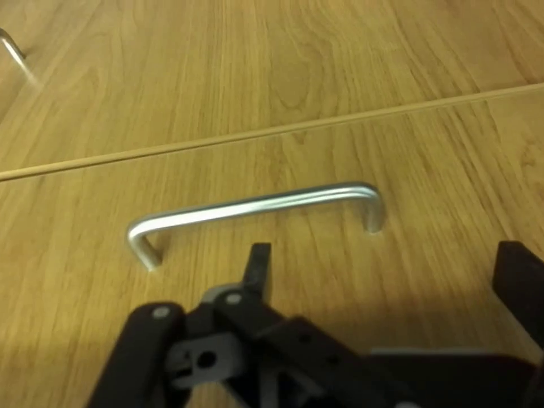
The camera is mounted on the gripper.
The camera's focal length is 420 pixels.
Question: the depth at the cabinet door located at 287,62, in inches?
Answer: Approximately 11.3 in

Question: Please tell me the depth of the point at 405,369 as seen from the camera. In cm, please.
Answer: Approximately 8.8 cm

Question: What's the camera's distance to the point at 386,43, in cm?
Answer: Approximately 28.3 cm

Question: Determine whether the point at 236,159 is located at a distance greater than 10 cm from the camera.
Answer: Yes

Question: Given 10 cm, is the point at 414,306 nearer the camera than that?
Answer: No

